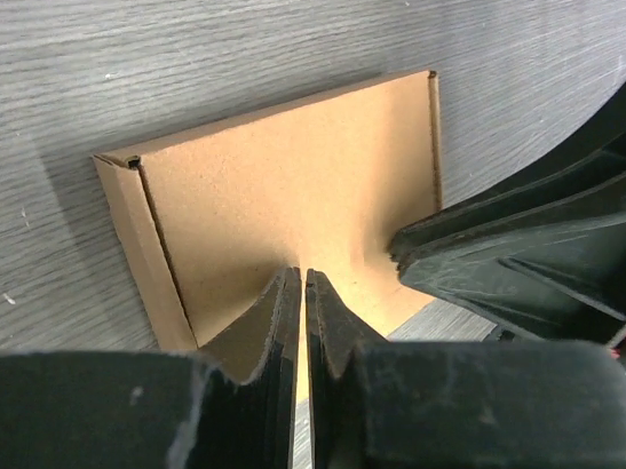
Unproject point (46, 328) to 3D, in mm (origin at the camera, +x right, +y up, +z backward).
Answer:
(-77, -27, -129)

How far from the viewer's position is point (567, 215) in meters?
0.15

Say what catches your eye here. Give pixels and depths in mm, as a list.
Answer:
- paper box (287, 175): 143 mm

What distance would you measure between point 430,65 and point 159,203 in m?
0.16

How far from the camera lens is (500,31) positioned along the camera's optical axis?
10.21 inches

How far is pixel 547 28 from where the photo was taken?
30.0cm

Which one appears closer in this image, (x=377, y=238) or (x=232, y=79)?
(x=232, y=79)

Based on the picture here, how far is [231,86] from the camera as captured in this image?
151 mm

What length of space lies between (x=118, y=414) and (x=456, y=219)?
161mm

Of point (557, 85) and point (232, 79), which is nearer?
point (232, 79)

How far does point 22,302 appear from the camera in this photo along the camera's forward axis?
0.402ft

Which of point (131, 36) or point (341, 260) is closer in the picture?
point (131, 36)

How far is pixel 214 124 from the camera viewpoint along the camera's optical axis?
142 millimetres

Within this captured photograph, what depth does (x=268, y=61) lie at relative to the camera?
0.520 feet

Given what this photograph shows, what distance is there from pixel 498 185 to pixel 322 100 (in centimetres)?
8.2

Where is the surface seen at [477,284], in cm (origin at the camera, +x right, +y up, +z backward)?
(6.1, -1.8, -16.8)

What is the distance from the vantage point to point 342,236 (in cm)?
16.6

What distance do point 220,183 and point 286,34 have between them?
7.0 cm
